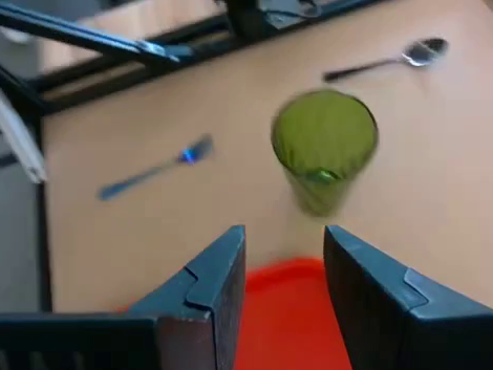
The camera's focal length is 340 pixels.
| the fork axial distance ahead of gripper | 39.5 cm |
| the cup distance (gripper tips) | 27.8 cm |
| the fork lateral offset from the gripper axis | Left by 17.3 cm |
